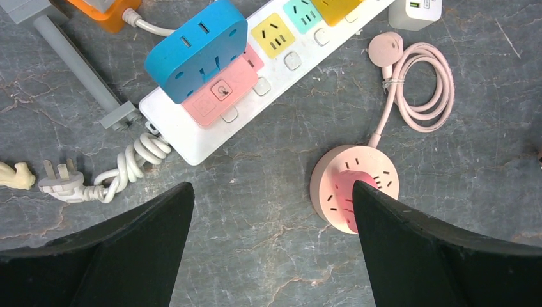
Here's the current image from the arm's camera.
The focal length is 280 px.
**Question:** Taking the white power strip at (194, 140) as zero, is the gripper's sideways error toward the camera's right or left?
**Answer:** right

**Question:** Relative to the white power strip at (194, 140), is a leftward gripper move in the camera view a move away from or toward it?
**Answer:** toward

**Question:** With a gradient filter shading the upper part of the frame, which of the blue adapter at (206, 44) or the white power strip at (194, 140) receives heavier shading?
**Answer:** the blue adapter

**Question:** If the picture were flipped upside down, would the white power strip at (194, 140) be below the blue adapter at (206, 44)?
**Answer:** no

